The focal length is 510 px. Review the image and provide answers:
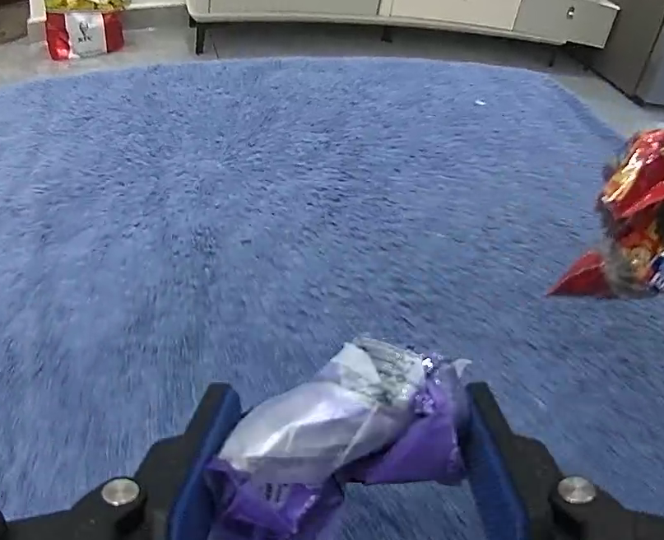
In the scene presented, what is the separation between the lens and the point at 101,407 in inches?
6.85

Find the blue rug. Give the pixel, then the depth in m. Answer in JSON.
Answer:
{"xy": [192, 218], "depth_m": 0.252}

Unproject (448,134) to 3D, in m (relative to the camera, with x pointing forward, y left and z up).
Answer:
(0.347, -0.083, 0.097)

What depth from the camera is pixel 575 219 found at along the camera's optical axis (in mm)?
300

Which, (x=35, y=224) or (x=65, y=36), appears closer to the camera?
(x=35, y=224)

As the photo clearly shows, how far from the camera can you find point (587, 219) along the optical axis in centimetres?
30.4

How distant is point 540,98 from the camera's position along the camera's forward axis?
42.7cm

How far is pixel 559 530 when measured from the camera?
0.221 feet

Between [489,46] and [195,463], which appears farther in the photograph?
[489,46]

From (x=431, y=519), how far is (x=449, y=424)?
0.08m

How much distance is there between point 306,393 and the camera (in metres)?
0.10

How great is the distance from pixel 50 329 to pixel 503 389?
19.7cm

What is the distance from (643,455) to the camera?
186 mm

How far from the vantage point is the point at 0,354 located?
179mm

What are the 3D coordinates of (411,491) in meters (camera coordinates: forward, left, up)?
(0.169, -0.028, -0.080)

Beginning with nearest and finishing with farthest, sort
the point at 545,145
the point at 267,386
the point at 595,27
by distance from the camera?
1. the point at 267,386
2. the point at 545,145
3. the point at 595,27

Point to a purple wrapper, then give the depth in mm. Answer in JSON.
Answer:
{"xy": [349, 449], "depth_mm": 99}

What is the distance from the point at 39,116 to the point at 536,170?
35.7cm

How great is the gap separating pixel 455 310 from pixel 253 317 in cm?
9.3
